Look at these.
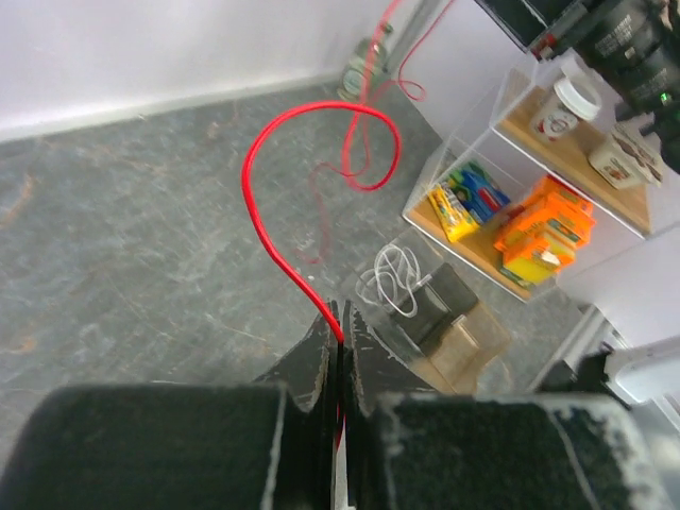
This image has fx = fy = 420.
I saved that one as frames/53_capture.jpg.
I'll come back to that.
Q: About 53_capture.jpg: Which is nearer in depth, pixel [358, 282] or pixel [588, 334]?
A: Comparing pixel [358, 282] with pixel [588, 334], the nearer to the camera is pixel [358, 282].
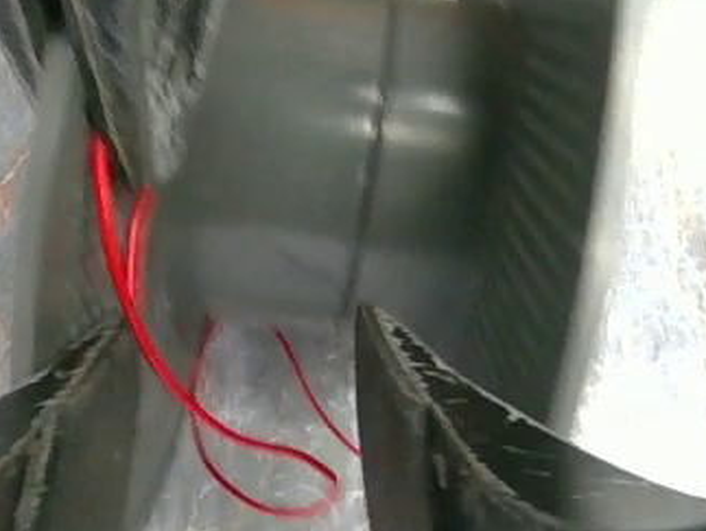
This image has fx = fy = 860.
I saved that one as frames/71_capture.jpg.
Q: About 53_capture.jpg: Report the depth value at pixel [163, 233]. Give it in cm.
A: Along the camera's viewing axis, pixel [163, 233] is 56.6 centimeters out.
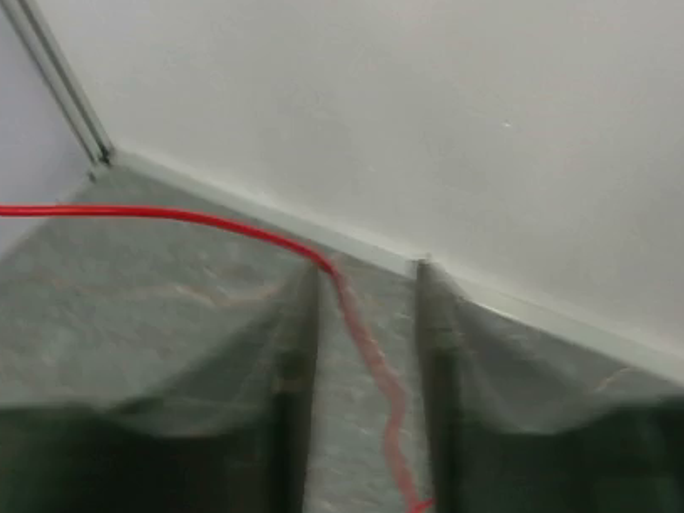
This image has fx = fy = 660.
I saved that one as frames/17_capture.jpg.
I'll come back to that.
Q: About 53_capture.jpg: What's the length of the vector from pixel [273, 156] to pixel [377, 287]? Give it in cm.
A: Taking depth into account, pixel [273, 156] and pixel [377, 287] are 28.5 centimeters apart.
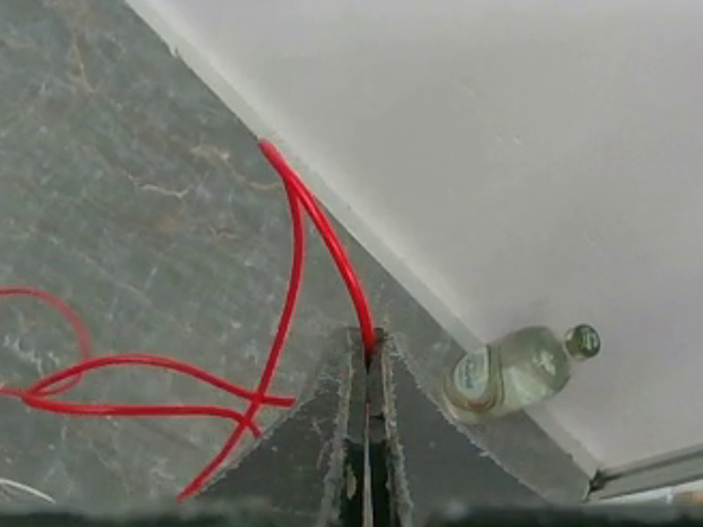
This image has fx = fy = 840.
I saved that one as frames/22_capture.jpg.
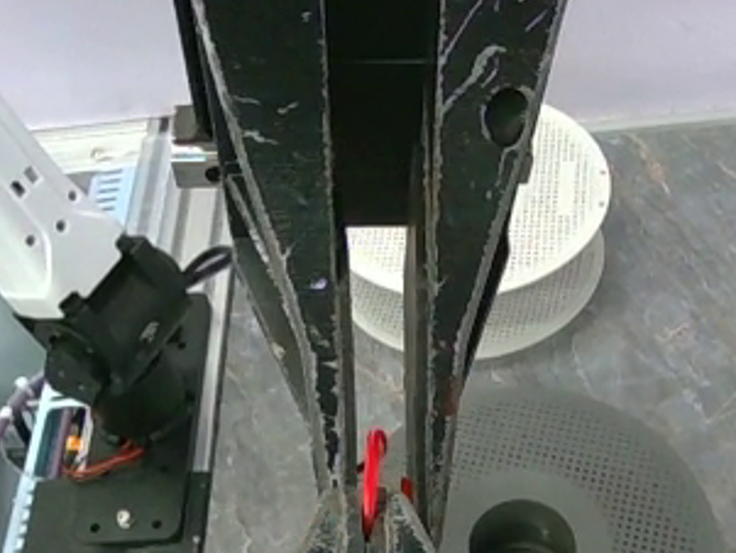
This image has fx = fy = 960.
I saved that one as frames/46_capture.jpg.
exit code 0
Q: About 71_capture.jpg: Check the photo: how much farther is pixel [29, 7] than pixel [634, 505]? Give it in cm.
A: Measured from the camera, pixel [29, 7] sits behind pixel [634, 505] by 2.3 centimeters.
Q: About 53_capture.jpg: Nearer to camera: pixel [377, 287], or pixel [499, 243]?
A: Of the two, pixel [377, 287] and pixel [499, 243], the one nearest the camera is pixel [377, 287].
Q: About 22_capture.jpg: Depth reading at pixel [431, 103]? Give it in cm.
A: The scene depth at pixel [431, 103] is 71.4 centimeters.
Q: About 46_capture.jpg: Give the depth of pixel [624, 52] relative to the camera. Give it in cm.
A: The scene depth at pixel [624, 52] is 81.0 centimeters.
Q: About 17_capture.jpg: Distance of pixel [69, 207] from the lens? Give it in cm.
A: The z-distance from the camera to pixel [69, 207] is 84.1 centimeters.
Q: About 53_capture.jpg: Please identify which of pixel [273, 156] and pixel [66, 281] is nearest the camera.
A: Between pixel [273, 156] and pixel [66, 281], the lens is nearest to pixel [66, 281].
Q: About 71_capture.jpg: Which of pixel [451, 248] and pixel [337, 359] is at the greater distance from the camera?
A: Of pixel [451, 248] and pixel [337, 359], the more remote from the camera is pixel [337, 359].
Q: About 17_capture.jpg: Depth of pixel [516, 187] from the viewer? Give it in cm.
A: Looking through the camera, pixel [516, 187] is about 54.1 centimeters away.
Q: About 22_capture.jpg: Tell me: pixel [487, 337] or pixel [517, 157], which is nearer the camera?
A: Comparing pixel [487, 337] and pixel [517, 157], the smaller distance from the camera belongs to pixel [517, 157].
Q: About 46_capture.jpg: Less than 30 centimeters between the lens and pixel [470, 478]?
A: no
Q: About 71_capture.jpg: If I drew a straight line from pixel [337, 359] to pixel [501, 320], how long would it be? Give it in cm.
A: The real-world distance between pixel [337, 359] and pixel [501, 320] is approximately 16.8 centimeters.
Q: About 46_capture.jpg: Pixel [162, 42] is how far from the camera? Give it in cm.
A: Measured from the camera, pixel [162, 42] is 80.9 centimeters away.
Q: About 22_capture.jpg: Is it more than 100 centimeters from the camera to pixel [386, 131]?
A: no
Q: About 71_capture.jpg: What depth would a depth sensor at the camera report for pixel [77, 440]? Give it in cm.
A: From the lens, pixel [77, 440] is about 10.2 centimeters away.
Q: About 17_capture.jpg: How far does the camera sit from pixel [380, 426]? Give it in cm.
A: Along the camera's viewing axis, pixel [380, 426] is 57.0 centimeters out.
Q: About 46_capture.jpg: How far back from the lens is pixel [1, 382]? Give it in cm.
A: The camera is separated from pixel [1, 382] by 68.6 centimeters.
